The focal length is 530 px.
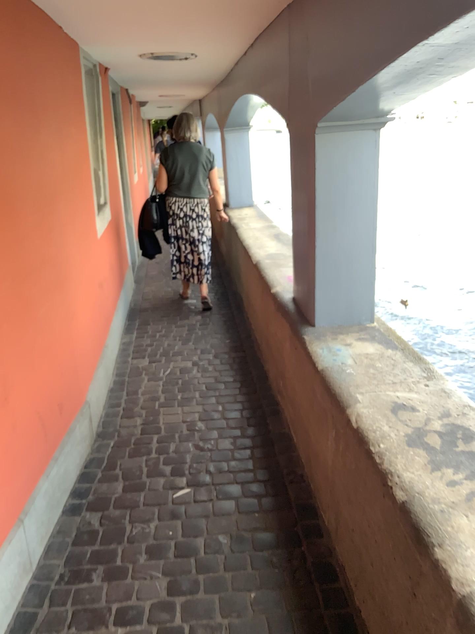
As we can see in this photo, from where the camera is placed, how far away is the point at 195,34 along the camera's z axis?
9.64 feet

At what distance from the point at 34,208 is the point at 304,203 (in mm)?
1067

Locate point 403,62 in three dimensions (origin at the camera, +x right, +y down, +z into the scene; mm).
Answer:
(413, -614, 1317)

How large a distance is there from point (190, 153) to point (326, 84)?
2.70 meters

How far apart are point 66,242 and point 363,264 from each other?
1343 mm

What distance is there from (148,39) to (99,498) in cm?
245

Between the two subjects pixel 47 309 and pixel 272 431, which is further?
pixel 272 431

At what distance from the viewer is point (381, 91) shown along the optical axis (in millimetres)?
1650

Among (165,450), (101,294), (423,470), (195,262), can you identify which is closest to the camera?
(423,470)

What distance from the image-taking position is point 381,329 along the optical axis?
2316 millimetres

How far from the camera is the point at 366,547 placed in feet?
5.02

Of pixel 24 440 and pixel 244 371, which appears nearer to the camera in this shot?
pixel 24 440

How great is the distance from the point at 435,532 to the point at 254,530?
1002mm

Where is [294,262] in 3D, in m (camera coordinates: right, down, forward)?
(0.26, -0.21, 2.35)

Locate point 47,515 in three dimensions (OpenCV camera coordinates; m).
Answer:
(-0.72, 0.77, 2.01)

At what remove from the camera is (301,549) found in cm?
193

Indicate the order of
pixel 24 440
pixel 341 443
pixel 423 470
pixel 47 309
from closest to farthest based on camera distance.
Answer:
pixel 423 470
pixel 341 443
pixel 24 440
pixel 47 309

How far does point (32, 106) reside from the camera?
2.02m

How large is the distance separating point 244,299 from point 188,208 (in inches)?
37.1

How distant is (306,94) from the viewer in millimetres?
2062

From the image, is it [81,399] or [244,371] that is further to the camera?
[244,371]

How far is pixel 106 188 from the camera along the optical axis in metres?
3.87

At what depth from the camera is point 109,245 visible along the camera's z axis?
3777mm
